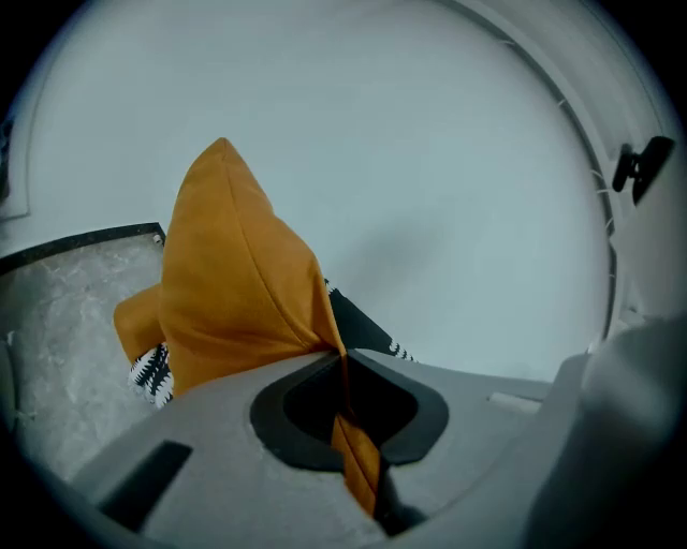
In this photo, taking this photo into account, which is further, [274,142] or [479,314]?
[479,314]

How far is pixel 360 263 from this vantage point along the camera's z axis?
74.5cm

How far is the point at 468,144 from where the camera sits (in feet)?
1.730

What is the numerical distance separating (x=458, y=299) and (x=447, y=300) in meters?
0.069

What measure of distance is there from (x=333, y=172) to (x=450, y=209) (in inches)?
21.65

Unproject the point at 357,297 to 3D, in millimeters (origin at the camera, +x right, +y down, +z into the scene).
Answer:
(72, 127, 790)

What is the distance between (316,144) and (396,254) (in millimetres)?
622

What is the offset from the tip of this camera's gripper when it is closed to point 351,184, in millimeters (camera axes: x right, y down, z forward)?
(27, -432, 544)

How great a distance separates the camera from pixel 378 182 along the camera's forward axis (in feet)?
2.098

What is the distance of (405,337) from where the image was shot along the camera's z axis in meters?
0.823

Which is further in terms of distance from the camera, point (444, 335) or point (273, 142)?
point (444, 335)

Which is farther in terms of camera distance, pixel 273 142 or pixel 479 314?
pixel 479 314

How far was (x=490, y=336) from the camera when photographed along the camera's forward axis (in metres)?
0.765

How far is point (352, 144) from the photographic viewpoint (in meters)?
0.600

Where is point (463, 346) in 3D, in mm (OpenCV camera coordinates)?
(729, 459, 804)

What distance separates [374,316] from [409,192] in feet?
2.026

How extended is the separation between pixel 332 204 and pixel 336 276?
0.333 meters

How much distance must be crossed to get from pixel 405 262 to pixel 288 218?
0.582m

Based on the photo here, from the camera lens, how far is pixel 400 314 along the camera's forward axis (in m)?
0.790

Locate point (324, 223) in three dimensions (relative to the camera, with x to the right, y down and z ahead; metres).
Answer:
(-0.084, -0.219, 0.712)

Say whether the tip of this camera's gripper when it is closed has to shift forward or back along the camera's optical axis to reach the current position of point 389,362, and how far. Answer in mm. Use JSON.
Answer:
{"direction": "back", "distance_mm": 23}

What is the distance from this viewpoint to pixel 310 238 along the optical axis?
29.03 inches

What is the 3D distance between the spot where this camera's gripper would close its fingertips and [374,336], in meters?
0.734

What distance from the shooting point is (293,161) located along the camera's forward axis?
2.104ft

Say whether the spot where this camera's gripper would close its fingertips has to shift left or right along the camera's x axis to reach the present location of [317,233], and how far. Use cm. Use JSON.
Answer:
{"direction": "left", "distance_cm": 12.8}
